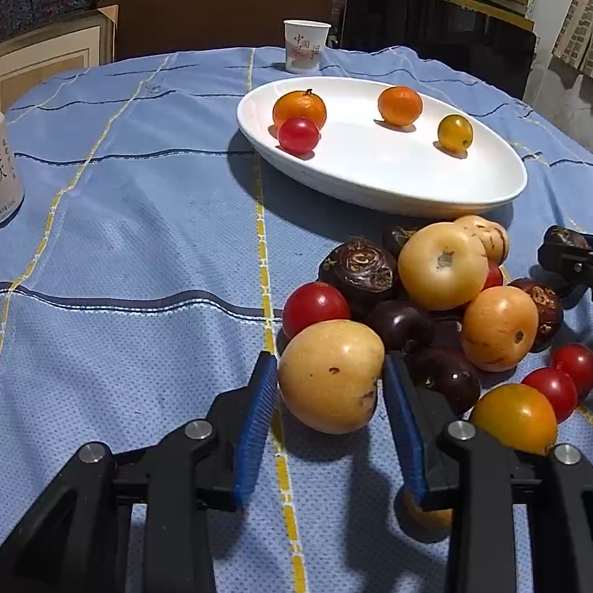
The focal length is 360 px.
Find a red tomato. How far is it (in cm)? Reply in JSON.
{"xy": [319, 301], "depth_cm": 14.8}
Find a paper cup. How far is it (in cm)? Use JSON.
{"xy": [305, 37], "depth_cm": 45.2}
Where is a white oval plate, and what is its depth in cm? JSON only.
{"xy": [367, 163], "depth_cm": 28.4}
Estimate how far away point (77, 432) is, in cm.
11.1
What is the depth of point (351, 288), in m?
0.17
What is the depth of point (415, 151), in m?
0.32
